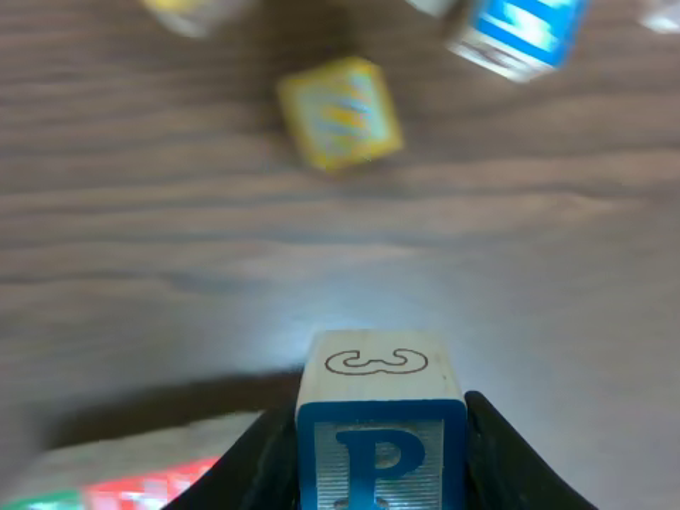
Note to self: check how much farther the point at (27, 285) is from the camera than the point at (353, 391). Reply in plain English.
By about 10.8 cm.
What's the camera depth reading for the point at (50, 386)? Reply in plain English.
Close to 19.8 cm.
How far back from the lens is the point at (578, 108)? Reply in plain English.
Roughly 18.6 cm from the viewpoint.
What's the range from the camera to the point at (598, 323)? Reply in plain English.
It's about 20.5 cm away.
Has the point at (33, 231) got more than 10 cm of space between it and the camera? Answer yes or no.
Yes.
